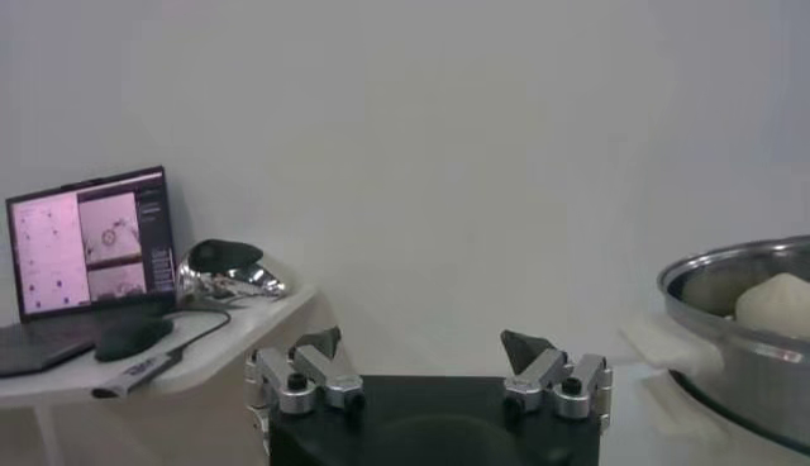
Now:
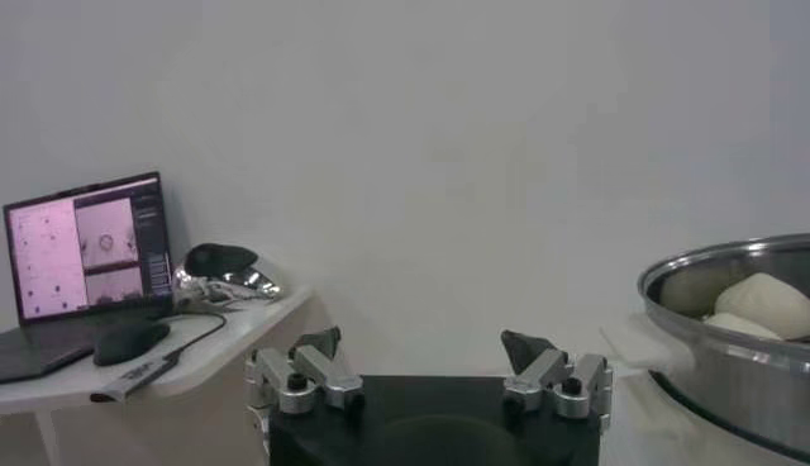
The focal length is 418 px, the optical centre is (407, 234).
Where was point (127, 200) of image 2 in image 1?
[131, 195]
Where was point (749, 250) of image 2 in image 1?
[772, 249]
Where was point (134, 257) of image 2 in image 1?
[137, 253]
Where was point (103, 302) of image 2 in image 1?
[105, 297]
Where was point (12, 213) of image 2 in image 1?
[14, 207]
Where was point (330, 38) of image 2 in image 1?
[339, 32]
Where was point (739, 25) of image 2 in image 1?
[758, 21]
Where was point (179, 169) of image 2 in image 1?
[182, 164]
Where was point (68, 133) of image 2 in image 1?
[73, 126]
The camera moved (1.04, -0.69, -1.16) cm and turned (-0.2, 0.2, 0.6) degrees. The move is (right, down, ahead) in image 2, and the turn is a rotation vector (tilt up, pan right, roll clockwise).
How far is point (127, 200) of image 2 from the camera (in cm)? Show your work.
Same point in image 1: (131, 195)
Lens distortion: small
With the camera's turn undone = (131, 195) rotated by (0.2, -0.2, -0.6) degrees = (128, 196)
Disparity in y = 196 - 200 = -4 px, too small to triangulate
Estimated depth ≈ 77.1 cm
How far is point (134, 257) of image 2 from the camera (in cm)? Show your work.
Same point in image 1: (137, 253)
Lens distortion: small
With the camera's turn undone = (137, 253) rotated by (0.2, -0.2, -0.6) degrees = (135, 254)
Disparity in y = 254 - 257 = -3 px, too small to triangulate
Estimated depth ≈ 77.2 cm
